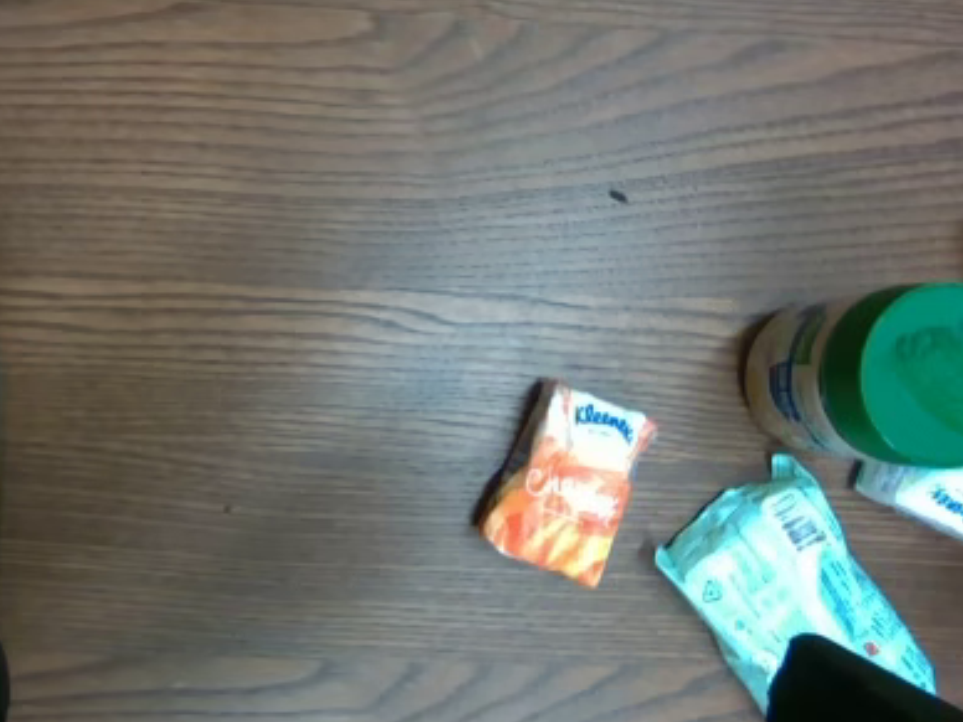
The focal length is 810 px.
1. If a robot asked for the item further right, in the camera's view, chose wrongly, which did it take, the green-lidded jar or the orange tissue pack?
The orange tissue pack.
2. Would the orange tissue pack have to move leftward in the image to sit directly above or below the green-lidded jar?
No.
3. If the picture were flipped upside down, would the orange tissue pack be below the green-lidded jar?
No.
